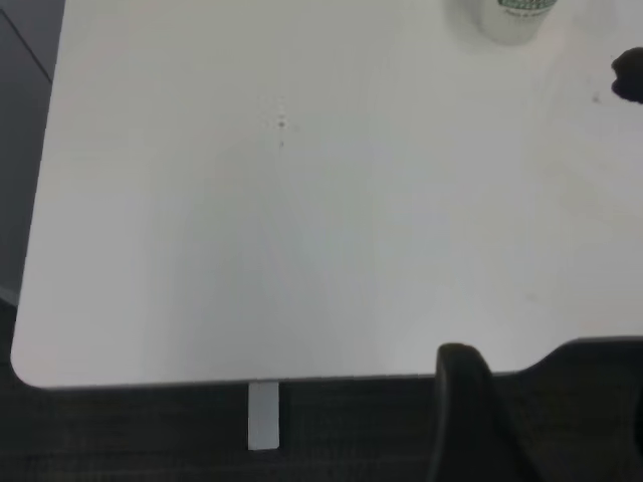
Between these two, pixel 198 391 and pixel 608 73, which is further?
pixel 198 391

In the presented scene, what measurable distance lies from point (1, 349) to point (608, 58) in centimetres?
126.2

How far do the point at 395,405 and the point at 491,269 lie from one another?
79.2 cm

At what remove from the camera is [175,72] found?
59.0cm

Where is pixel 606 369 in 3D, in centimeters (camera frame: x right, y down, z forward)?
(56.5, 24.6, 126.3)

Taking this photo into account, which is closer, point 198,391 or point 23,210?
point 23,210

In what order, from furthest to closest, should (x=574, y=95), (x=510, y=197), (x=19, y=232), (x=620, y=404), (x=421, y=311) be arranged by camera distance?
(x=620, y=404), (x=19, y=232), (x=574, y=95), (x=510, y=197), (x=421, y=311)

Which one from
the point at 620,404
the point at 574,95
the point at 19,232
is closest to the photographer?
the point at 574,95

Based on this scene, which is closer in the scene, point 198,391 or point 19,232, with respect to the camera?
point 19,232

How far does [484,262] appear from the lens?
0.52m

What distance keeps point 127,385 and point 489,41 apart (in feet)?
1.49

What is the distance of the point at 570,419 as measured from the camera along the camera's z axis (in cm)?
124.4

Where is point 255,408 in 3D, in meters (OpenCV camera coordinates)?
(-0.143, 0.316, 1.216)

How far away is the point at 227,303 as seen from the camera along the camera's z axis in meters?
0.51

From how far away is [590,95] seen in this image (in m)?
0.57

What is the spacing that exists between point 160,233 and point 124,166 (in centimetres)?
7.6

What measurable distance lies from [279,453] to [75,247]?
0.82 metres

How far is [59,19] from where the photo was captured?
1115 millimetres

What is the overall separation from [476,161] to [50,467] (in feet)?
3.55

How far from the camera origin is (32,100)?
105.2cm

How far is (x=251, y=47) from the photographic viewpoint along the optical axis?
59.9 centimetres

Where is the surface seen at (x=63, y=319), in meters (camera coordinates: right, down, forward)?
(-0.215, 0.058, 0.506)

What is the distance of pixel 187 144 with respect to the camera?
563mm
